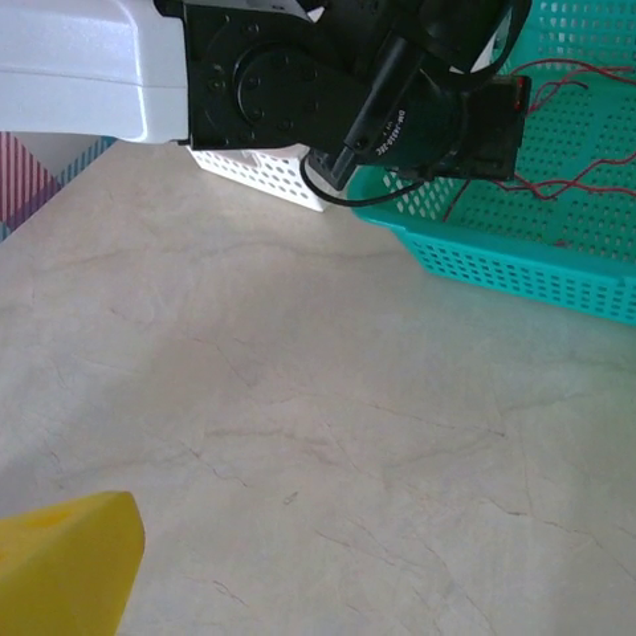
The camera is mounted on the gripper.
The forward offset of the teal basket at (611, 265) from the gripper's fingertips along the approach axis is 9 inches.
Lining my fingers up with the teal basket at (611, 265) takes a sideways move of 5 inches to the right.
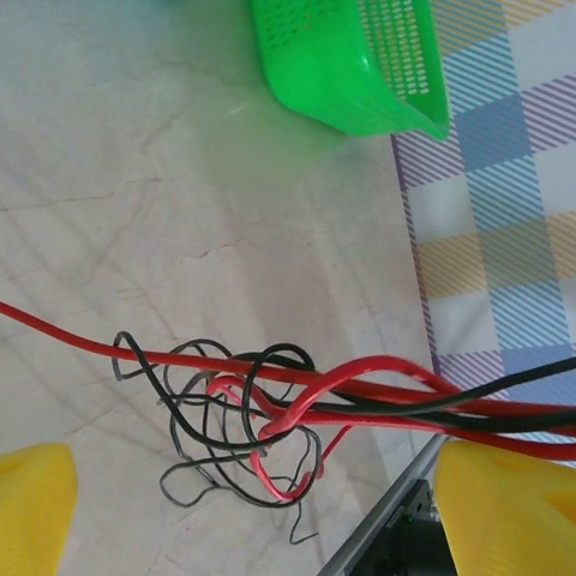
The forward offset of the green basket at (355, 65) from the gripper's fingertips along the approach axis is 12 inches.
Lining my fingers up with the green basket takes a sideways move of 3 inches to the right.
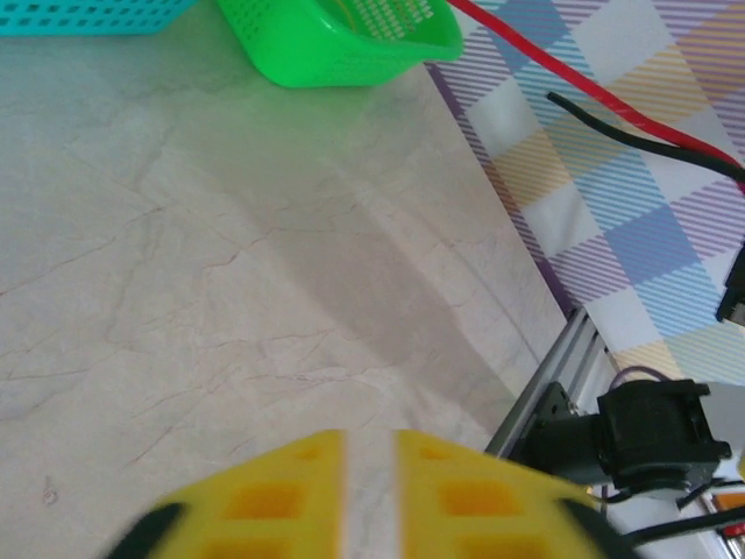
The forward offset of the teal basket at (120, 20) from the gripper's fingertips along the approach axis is 10 inches.
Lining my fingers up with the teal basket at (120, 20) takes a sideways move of 6 inches to the left.
